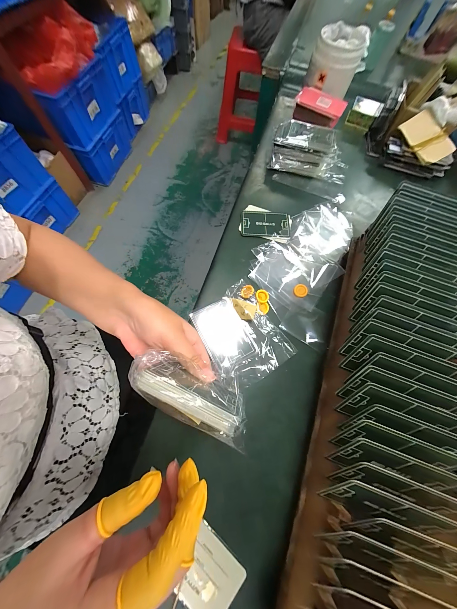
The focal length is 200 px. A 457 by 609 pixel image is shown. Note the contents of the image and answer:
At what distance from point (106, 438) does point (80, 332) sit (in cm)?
18.1

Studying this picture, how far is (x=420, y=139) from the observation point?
0.39 meters

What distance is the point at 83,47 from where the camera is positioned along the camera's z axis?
3.183 ft

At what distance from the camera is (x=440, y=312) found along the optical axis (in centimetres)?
19.4

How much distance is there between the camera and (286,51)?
527 mm

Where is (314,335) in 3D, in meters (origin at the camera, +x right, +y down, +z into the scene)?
(0.123, 0.044, 0.287)

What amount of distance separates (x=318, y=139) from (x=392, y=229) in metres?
0.25

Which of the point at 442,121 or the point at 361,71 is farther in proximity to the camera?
the point at 361,71

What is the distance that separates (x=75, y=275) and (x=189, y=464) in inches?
9.16

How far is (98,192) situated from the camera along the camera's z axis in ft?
4.32

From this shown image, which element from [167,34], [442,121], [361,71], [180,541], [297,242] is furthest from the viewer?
[167,34]

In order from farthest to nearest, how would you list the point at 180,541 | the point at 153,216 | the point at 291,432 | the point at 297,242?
the point at 153,216 > the point at 297,242 > the point at 291,432 > the point at 180,541

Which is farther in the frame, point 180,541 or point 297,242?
point 297,242

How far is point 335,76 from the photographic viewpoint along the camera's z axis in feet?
1.34

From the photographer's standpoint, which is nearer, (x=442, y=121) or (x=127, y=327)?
(x=127, y=327)

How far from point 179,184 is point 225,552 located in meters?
1.64

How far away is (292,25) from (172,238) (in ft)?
3.01

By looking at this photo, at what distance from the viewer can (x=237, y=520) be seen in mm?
218

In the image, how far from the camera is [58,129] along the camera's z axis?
101.5cm

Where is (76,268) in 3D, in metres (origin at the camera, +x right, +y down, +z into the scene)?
(-0.183, -0.044, 0.243)

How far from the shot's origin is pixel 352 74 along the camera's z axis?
41.0 cm

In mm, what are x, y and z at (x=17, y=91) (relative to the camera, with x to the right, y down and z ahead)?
(-942, -951, 897)

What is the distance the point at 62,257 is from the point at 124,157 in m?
1.62
